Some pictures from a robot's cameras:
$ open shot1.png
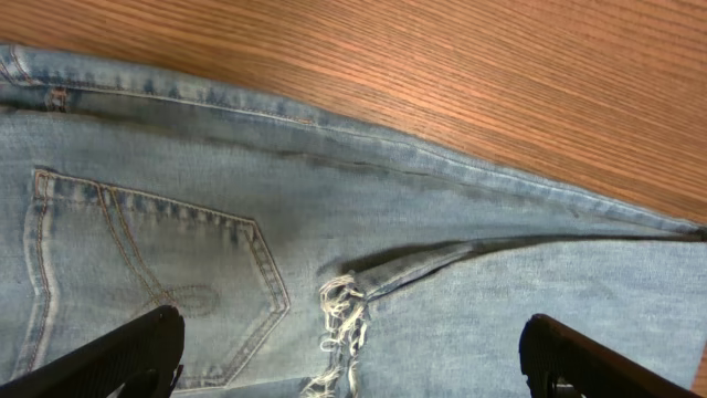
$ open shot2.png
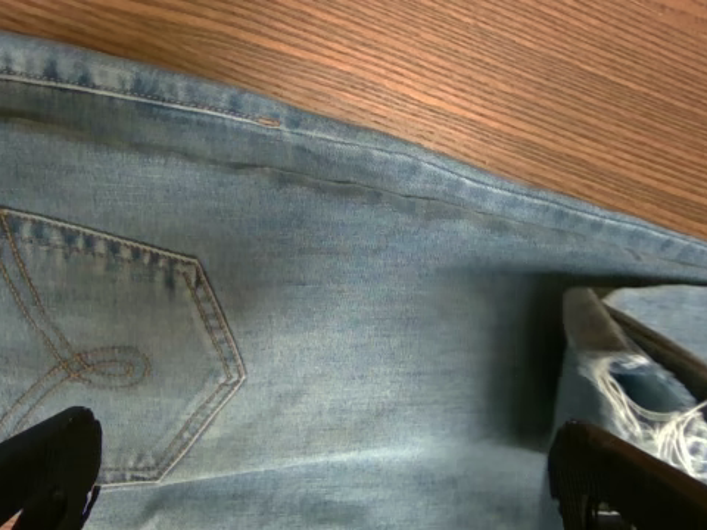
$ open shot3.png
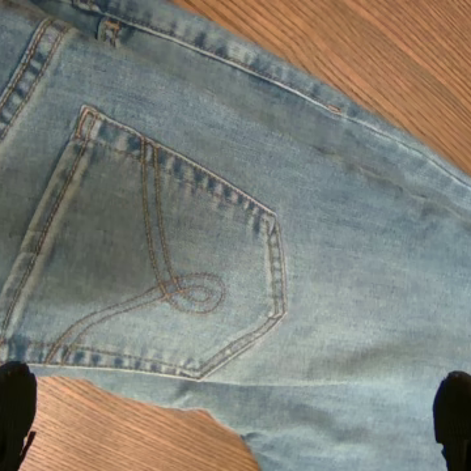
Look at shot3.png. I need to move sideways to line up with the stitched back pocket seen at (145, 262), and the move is 57 mm left.
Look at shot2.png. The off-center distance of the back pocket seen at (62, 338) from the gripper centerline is 130 mm left.
